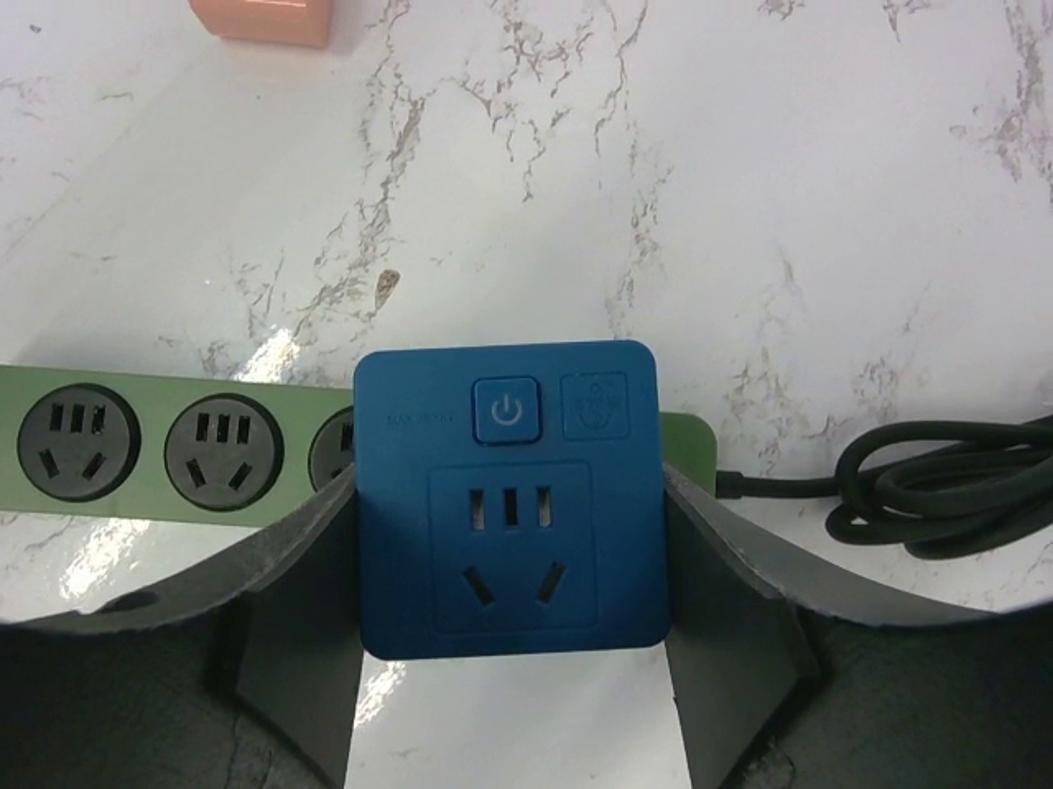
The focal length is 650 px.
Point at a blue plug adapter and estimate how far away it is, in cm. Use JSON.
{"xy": [512, 428], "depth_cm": 12.1}
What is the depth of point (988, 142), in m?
0.250
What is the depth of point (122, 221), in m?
0.234
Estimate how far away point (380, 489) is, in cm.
12.2
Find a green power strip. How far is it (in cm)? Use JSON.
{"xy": [166, 444], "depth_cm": 19.9}
